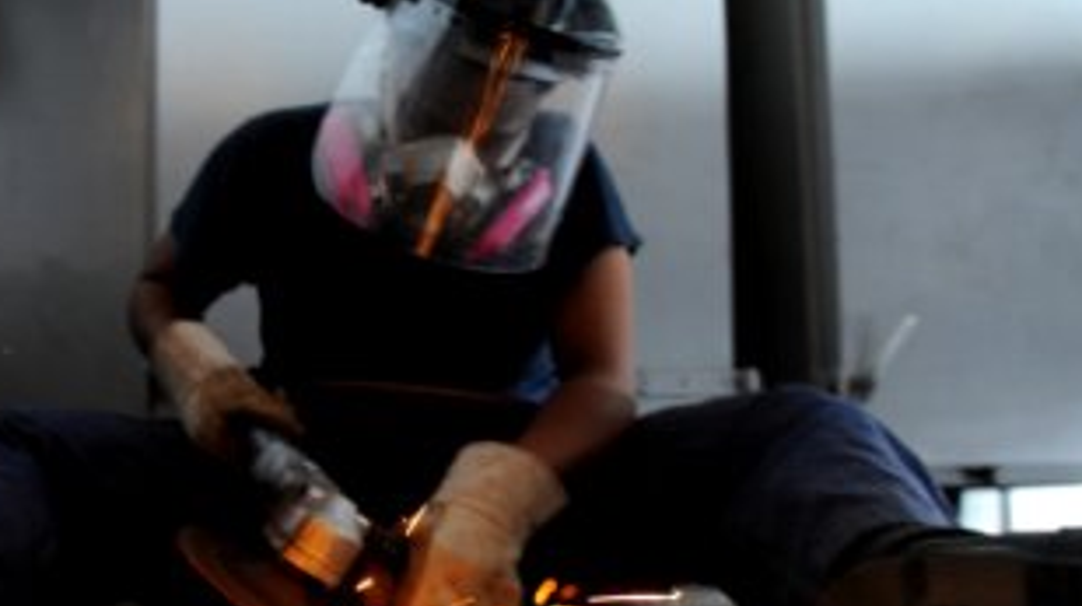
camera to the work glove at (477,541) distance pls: Approximately 1.56 m.
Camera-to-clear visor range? Approximately 1.59 m.
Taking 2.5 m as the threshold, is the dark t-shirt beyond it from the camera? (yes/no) No.
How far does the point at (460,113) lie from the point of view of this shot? Approximately 1.58 m.
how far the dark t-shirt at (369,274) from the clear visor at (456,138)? Approximately 0.27 m.
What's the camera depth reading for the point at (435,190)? Approximately 1.60 m.
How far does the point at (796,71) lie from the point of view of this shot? Approximately 2.41 m.
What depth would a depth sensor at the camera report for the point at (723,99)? Approximately 2.40 m.
